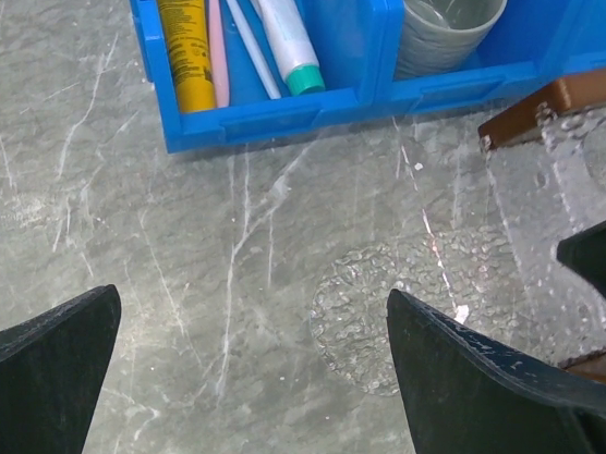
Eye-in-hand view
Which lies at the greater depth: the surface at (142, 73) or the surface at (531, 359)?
The surface at (142, 73).
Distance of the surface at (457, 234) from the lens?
0.403 meters.
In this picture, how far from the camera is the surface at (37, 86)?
0.359 meters.
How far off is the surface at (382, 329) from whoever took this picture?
0.370 meters.
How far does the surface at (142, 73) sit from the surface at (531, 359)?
0.369 meters.
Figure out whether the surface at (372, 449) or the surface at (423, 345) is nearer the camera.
The surface at (423, 345).
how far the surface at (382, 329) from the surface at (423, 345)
0.261 meters.
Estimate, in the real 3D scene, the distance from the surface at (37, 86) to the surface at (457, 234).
0.360 meters.
